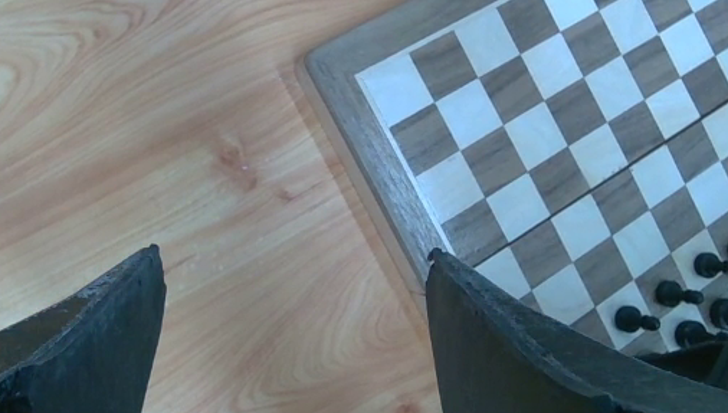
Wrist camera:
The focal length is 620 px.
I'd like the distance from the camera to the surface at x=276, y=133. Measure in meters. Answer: approx. 0.339 meters
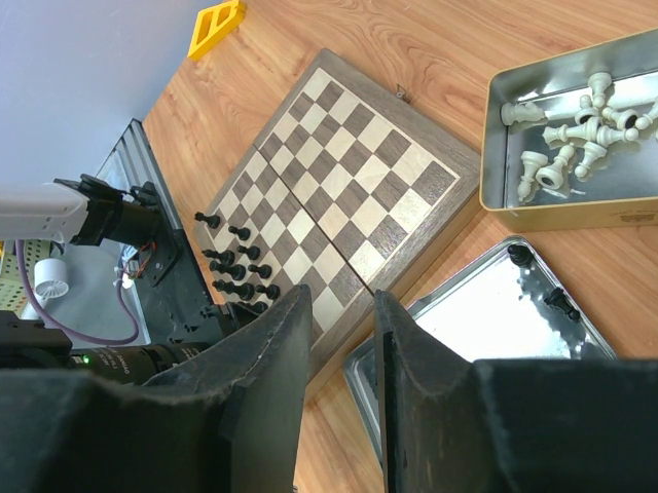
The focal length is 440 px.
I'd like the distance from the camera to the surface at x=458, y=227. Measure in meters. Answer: approx. 0.358 meters
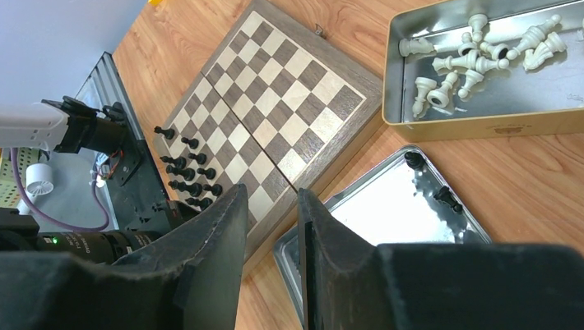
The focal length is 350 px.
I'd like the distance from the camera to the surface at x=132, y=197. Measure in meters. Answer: approx. 0.606 meters
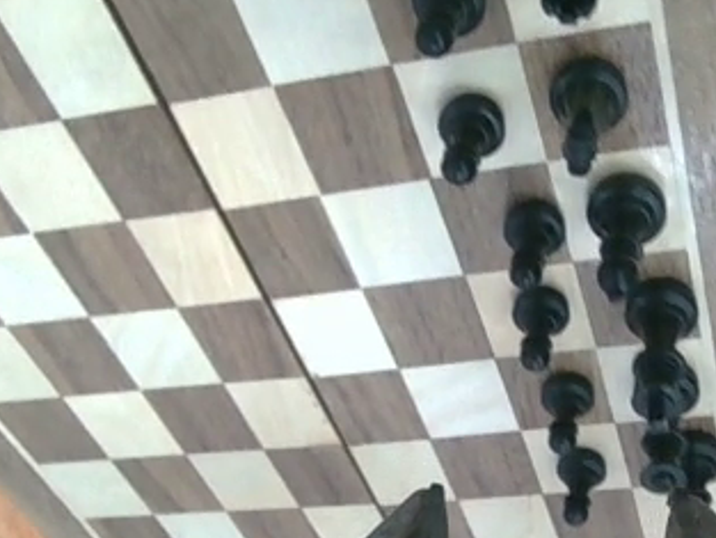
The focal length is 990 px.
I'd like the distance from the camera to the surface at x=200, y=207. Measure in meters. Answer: approx. 0.277 meters
